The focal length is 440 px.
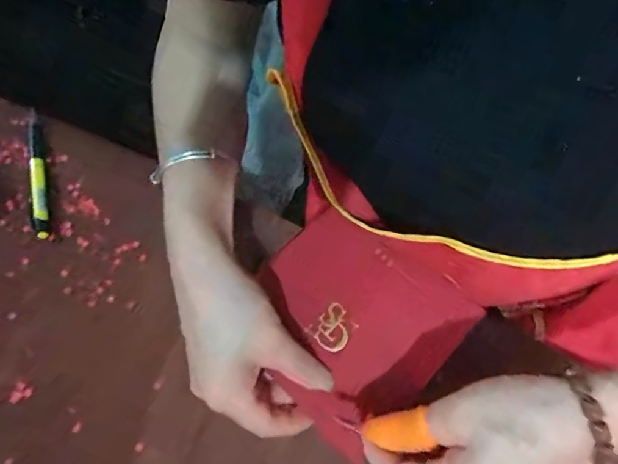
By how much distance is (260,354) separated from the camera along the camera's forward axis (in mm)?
255

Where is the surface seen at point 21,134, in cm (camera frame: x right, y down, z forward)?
(-26.2, -8.9, 41.3)

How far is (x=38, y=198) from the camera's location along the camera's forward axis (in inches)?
14.83

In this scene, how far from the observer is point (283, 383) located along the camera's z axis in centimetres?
27.7

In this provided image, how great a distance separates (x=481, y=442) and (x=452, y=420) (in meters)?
0.017

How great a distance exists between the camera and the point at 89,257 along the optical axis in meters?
0.366

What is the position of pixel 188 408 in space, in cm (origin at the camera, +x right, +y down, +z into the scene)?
(-8.6, 12.8, 32.0)

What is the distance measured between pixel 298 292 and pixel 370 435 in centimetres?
12.1

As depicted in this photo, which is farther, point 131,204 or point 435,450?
point 131,204

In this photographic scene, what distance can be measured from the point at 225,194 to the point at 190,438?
17.9cm

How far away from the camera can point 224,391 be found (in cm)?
24.8

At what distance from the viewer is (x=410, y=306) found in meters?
0.307

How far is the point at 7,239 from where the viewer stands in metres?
0.372

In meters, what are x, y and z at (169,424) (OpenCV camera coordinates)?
(-0.100, 0.139, 0.320)

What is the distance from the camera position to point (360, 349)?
0.997 ft

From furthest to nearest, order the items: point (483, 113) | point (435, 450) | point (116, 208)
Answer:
point (116, 208), point (435, 450), point (483, 113)

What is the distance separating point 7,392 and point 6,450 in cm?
4.1

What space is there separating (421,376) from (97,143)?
355mm

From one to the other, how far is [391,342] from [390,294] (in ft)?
0.111

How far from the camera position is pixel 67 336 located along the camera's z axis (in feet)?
1.136

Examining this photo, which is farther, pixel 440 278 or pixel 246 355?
pixel 440 278

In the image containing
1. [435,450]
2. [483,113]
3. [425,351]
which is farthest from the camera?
[425,351]

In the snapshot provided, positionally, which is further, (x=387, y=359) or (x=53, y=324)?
(x=53, y=324)
